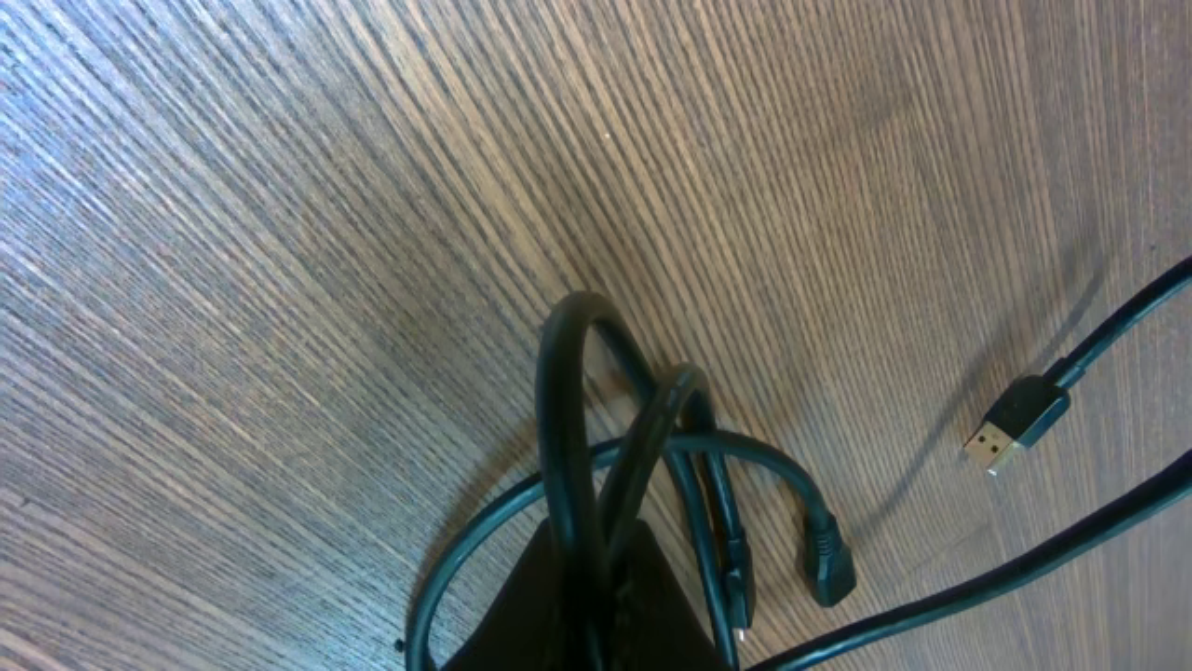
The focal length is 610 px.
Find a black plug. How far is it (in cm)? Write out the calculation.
Location: (829, 569)
Endpoints: (802, 567), (851, 555)
Apparent span = sqrt((851 - 802)^2 + (567 - 555)^2) = 50 px
Physical span: about 1.6 cm
Depth = focal length * physical span / apparent span = 610 * 1.6 / 50 = 19.5 cm
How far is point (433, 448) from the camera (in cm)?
13.5
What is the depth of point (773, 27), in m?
0.123
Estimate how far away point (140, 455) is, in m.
0.115
